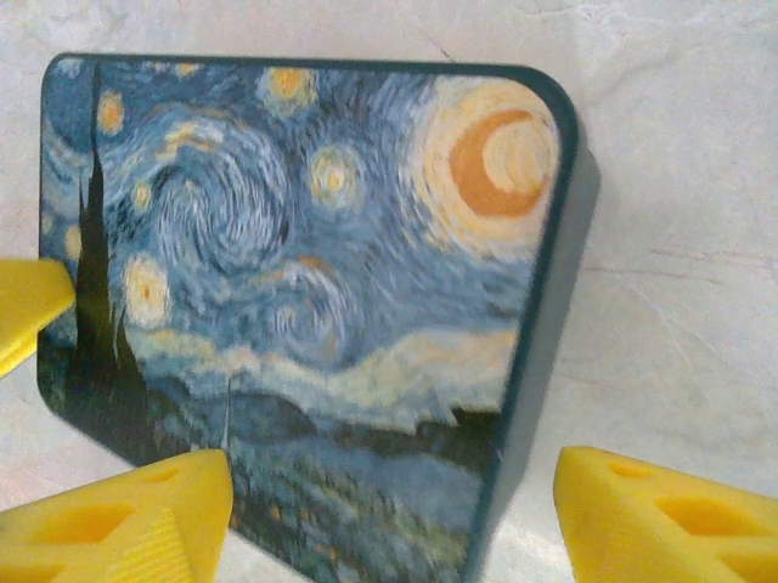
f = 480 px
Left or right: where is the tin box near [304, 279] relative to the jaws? The tin box near [304, 279]? left.
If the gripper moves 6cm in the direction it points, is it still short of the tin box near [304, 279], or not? no
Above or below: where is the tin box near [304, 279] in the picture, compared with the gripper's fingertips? In the picture, the tin box near [304, 279] is above the gripper's fingertips.
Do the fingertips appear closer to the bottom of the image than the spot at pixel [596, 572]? No.
